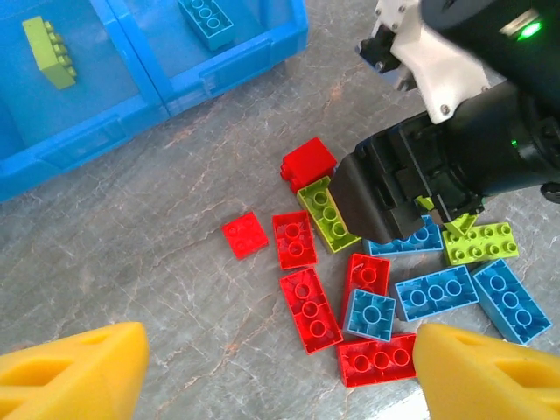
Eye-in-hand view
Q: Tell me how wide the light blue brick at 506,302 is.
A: Around 0.037 metres
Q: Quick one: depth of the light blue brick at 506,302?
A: Around 0.290 metres
